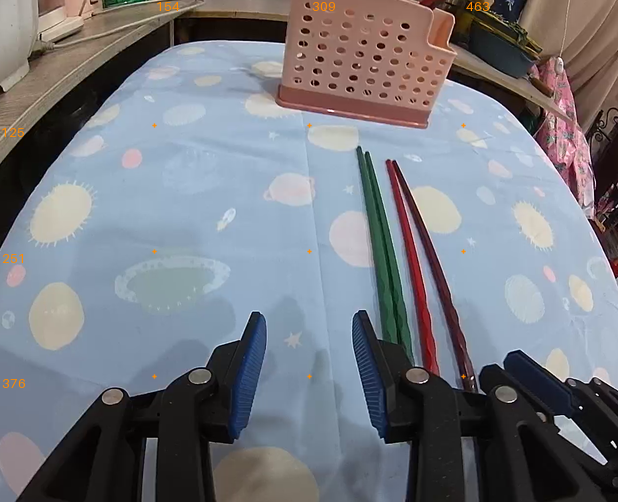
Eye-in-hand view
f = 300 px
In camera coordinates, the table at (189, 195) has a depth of 21.3 centimetres.
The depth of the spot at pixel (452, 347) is 17.7 centimetres.
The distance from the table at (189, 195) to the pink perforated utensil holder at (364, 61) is 21.5 centimetres.
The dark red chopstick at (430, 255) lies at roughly 21.4 centimetres from the camera.
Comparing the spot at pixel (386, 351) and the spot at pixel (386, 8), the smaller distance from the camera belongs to the spot at pixel (386, 351).
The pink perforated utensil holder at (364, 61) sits 25.9 centimetres from the camera.
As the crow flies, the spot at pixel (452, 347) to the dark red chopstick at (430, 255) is 7.1 centimetres.
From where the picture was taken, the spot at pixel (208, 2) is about 51.7 centimetres away.
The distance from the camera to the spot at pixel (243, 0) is 56.1 centimetres.
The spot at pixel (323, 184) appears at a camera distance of 24.1 centimetres.
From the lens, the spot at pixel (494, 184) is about 28.9 centimetres away.
